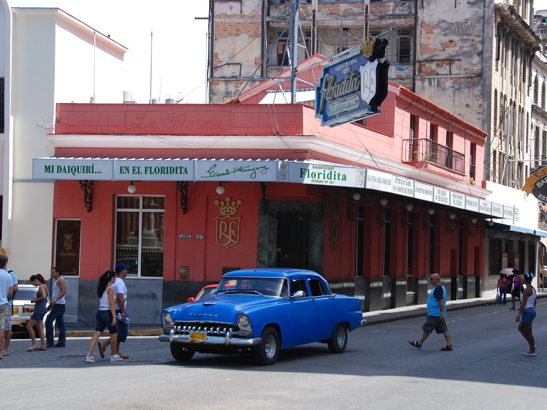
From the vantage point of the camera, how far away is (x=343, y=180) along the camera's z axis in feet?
65.9

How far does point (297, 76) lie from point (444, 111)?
21.0 ft

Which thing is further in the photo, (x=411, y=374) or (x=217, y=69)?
(x=217, y=69)

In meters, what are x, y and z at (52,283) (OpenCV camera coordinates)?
(-6.47, 2.28, 21.30)

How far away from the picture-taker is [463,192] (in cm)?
3220

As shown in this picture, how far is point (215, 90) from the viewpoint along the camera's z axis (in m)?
41.8

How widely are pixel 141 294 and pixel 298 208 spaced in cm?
533

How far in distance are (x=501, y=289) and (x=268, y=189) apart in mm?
15552

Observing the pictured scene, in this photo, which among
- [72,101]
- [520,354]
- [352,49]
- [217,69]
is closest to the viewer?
[520,354]

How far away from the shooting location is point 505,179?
44.8 m

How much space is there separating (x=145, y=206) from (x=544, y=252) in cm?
3757

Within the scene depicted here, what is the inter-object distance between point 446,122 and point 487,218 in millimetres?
7122

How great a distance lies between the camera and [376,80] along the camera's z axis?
59.0 ft

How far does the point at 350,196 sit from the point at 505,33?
24.6 meters

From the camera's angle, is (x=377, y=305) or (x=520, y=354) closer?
(x=520, y=354)

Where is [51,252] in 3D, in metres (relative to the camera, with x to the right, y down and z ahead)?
(-6.59, 1.42, 21.61)

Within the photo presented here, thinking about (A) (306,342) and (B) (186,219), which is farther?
(B) (186,219)

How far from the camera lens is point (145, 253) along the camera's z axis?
21.8 m

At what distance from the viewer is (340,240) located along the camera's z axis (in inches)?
931

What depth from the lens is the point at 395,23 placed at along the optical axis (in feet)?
137

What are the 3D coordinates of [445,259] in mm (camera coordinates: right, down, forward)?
(7807, 2475, 32799)

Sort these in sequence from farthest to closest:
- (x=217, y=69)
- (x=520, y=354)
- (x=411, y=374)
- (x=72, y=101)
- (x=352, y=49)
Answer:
1. (x=217, y=69)
2. (x=72, y=101)
3. (x=352, y=49)
4. (x=520, y=354)
5. (x=411, y=374)

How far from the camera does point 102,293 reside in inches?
488
